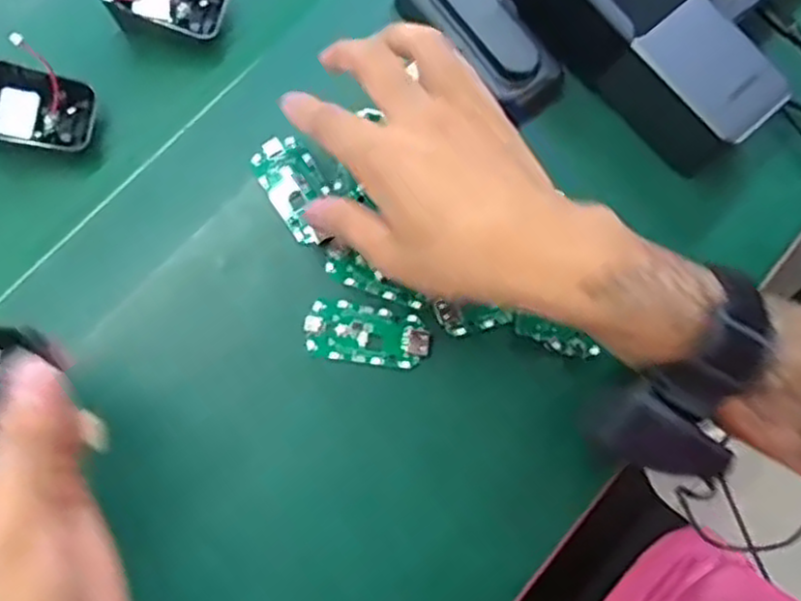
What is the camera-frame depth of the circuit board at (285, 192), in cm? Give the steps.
Edges: (268, 139), (325, 242)
Actual size parallel to the image plane: about 6.5 cm
Size in pixels = sqrt((325 - 268)^2 + (242 - 139)^2) = 118 px
Focal length: about 730 px
Distance from the camera = focal length * actual size / size in pixels = 730 * 6.5 / 118 = 40.2 cm
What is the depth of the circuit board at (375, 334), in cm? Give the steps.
Edges: (302, 326), (431, 342)
Actual size parallel to the image plane: about 6.9 cm
Size in pixels = sqrt((431 - 302)^2 + (342 - 326)^2) = 130 px
Distance from the camera = focal length * actual size / size in pixels = 730 * 6.9 / 130 = 38.7 cm
